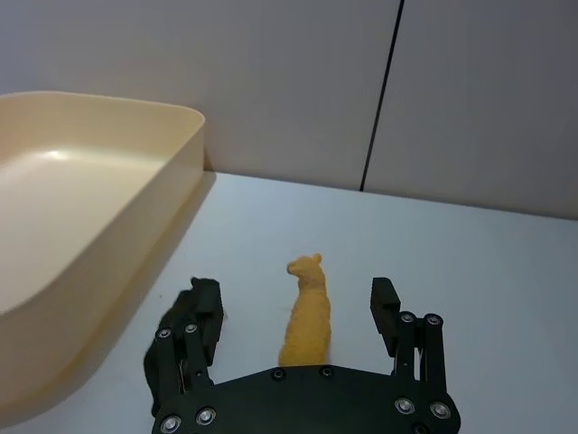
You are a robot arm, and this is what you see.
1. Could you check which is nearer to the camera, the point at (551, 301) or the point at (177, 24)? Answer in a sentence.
The point at (551, 301) and the point at (177, 24) differ in depth, and the closer of them is the point at (551, 301).
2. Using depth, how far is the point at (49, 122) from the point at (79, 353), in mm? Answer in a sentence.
The actual distance between the point at (49, 122) and the point at (79, 353) is close to 339mm.
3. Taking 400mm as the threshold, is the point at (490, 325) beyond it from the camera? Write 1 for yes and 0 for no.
0
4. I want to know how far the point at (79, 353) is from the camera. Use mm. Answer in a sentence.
From the viewpoint of this photo, the point at (79, 353) is 239mm away.
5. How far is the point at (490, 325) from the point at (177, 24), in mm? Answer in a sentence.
Between the point at (490, 325) and the point at (177, 24), the distance is 441mm.
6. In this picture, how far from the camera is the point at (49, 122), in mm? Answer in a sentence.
The camera sees the point at (49, 122) at a depth of 447mm.
